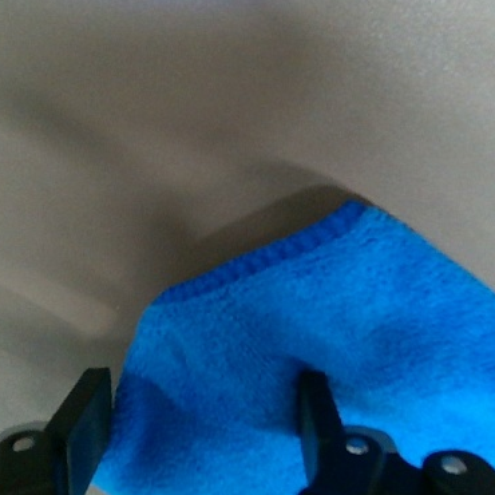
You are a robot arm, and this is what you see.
<question>Is the blue towel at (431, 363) left or right of the gripper, and by how much in m? Round it. Positive means right.</question>
<answer>+0.06</answer>
